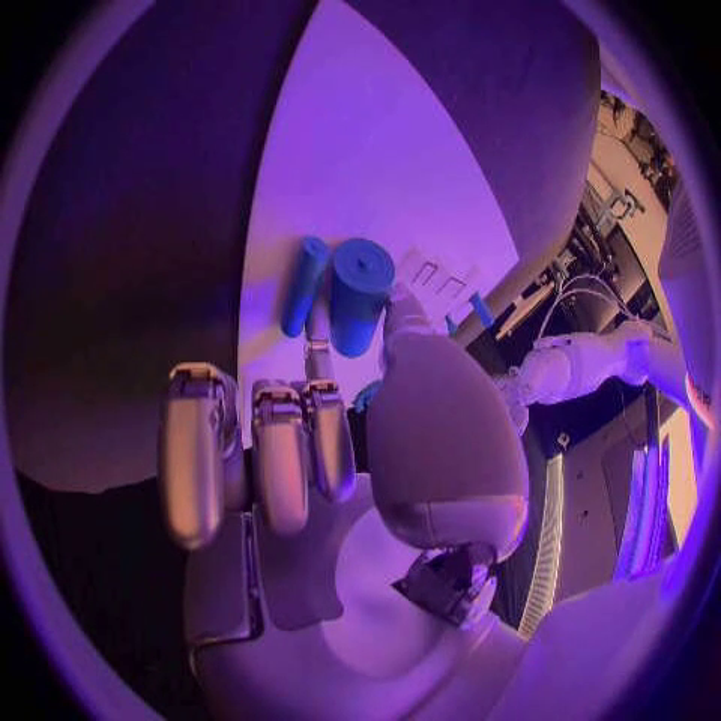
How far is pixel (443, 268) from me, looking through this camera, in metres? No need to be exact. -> Somewhere near 0.15m.
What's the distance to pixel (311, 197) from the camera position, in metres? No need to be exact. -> 0.08m.
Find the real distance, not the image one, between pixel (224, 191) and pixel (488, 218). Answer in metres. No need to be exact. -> That's roughly 0.20m.
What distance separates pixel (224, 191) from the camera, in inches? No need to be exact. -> I'd say 2in.
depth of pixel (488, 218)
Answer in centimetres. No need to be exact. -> That's 15cm.
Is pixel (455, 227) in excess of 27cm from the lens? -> No.
